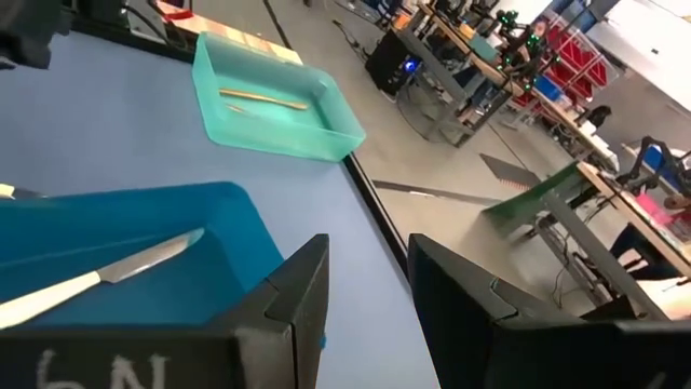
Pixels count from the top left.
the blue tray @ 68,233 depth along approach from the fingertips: 15.3 centimeters
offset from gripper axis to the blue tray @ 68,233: 23.2 centimeters left and 7.4 centimeters down
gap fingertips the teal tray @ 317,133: 44.4 centimeters
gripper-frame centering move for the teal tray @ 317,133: 5.1 centimeters left and 5.1 centimeters down
